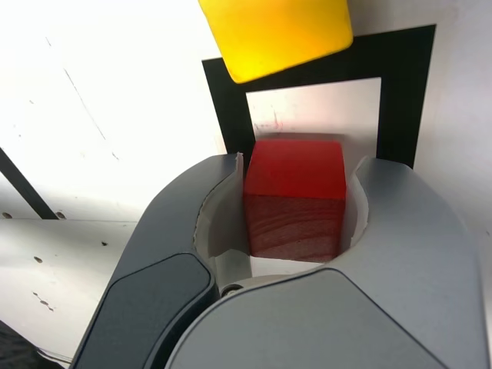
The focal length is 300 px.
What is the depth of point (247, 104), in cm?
15.1
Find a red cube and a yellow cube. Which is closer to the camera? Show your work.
Red cube: pixel (294, 184), depth: about 11.7 cm
Yellow cube: pixel (265, 38), depth: about 9.0 cm
Depths: 9.0 < 11.7
Closer: yellow cube
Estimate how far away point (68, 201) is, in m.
0.237
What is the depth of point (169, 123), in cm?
16.9
